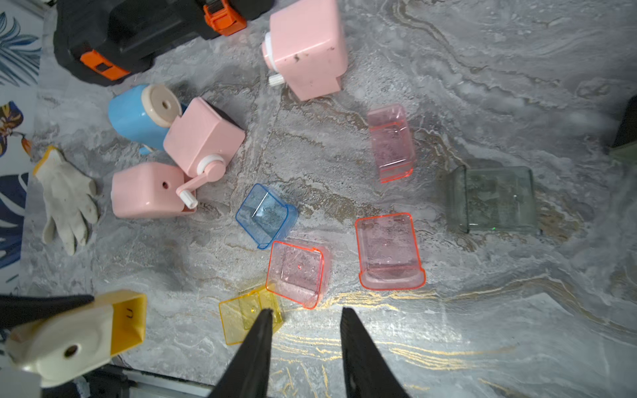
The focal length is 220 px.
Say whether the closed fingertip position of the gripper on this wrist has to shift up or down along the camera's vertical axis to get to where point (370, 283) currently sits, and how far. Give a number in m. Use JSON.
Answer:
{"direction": "down", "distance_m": 0.034}

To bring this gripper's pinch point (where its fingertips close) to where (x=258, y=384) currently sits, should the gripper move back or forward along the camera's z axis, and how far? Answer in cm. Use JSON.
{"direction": "back", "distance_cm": 2.3}

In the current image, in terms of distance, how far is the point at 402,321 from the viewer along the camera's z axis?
217mm

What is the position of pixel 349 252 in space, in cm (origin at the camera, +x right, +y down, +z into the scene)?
(4.4, 5.8, 24.1)

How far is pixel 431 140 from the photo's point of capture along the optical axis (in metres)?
0.225

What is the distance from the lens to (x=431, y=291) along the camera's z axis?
0.695 feet

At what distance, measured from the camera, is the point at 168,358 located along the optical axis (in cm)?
30.6

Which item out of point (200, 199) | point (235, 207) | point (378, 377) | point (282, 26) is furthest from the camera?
point (200, 199)

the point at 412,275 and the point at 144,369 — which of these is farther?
the point at 144,369

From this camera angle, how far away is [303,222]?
0.262 meters

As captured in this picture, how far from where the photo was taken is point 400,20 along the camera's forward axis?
0.249m

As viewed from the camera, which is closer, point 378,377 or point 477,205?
point 378,377

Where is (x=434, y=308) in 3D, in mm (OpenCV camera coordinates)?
(119, 100, 210)

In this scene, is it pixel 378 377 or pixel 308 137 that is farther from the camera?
pixel 308 137

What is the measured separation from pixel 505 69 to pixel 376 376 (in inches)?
10.79

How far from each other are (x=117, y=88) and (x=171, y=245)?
1.000ft

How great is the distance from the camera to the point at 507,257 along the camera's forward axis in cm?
19.5

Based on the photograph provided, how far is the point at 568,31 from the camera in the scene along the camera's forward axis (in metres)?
0.197

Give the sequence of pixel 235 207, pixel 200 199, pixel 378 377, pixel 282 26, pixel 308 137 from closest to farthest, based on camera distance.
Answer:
pixel 378 377, pixel 282 26, pixel 308 137, pixel 235 207, pixel 200 199

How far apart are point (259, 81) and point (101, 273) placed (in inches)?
15.38

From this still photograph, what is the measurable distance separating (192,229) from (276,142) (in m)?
0.167

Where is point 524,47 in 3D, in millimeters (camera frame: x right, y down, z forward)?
(201, -128, 207)

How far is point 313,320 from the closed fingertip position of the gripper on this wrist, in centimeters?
17.0

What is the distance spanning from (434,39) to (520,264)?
218 mm

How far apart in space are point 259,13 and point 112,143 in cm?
33.1

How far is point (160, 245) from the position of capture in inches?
13.11

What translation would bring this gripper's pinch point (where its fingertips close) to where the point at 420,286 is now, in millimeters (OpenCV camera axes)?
(107, 31, 119)
